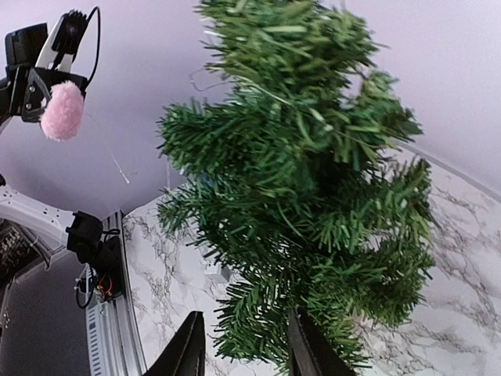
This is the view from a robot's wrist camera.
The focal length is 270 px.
Should the hand be moved left or right to match up with the pink pompom? Answer: left
How much reach is still needed along the approach axis to get level with the pink pompom? No need to be exact. Answer: about 0.16 m
Figure out if the end effector must move up or down in its own image frame to point at the pink pompom. Answer: up
